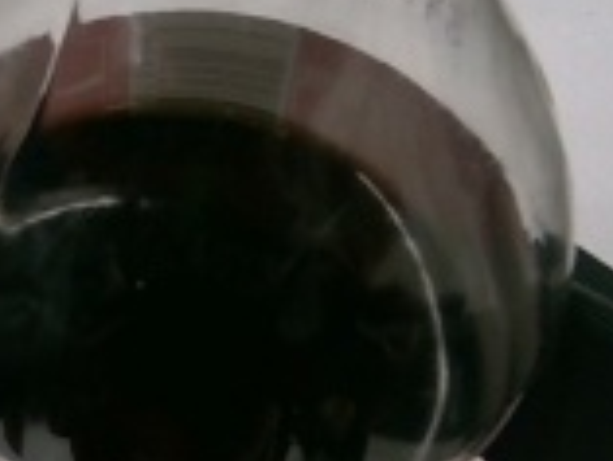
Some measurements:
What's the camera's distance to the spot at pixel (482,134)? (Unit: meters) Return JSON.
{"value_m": 0.076}
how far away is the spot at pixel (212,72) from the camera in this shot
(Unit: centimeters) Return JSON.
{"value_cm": 6.4}
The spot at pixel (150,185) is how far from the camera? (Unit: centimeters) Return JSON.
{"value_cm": 6.5}
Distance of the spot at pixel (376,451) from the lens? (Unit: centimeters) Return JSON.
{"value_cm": 7.5}
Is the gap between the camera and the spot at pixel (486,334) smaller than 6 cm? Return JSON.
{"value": false}
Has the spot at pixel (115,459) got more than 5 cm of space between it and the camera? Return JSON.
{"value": true}
